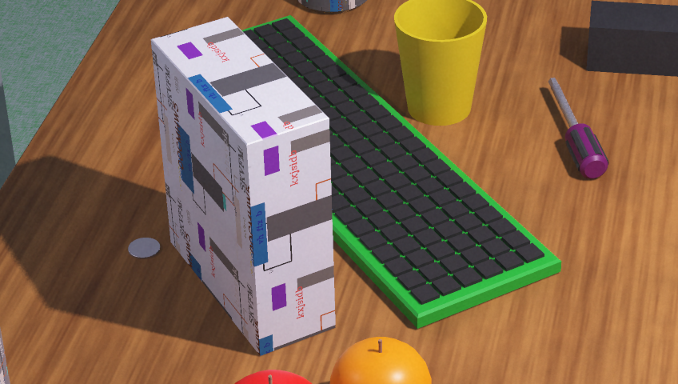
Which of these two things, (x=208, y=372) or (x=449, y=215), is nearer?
(x=208, y=372)

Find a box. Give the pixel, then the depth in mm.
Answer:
(247, 182), 1216 mm

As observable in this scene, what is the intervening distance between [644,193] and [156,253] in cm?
39.9

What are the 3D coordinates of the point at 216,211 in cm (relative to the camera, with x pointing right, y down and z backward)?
(-8.9, 1.4, -129.4)

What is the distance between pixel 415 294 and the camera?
133.3 cm

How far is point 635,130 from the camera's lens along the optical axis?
5.023 feet

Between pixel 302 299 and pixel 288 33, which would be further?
pixel 288 33

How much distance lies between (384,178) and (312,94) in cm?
13.7

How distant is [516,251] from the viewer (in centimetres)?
137.5

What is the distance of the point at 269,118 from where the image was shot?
1.220 m

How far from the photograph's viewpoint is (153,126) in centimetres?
155.3

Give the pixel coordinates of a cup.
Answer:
(440, 62)

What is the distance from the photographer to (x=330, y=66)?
1.593 metres

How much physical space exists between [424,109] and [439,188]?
0.116 m

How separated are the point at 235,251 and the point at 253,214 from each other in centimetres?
6.2

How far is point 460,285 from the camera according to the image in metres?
1.346

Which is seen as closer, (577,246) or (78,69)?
(577,246)

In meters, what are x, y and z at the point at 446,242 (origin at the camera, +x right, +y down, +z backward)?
(0.084, 0.040, -1.388)

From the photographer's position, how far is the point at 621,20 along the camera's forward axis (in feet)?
5.218
